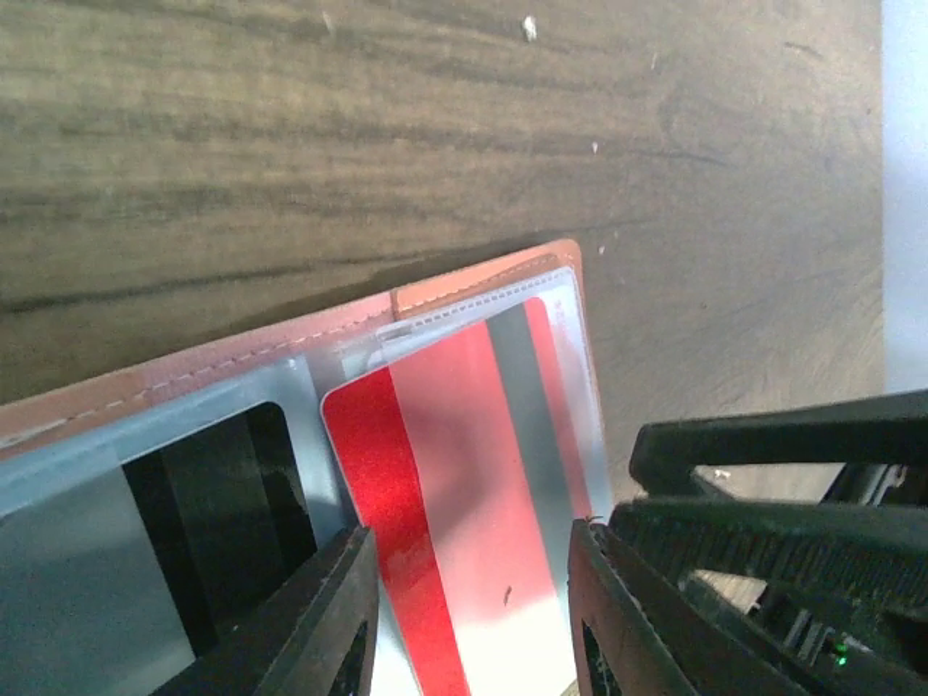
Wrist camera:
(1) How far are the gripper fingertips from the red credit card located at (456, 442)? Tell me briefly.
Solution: 2.2cm in a straight line.
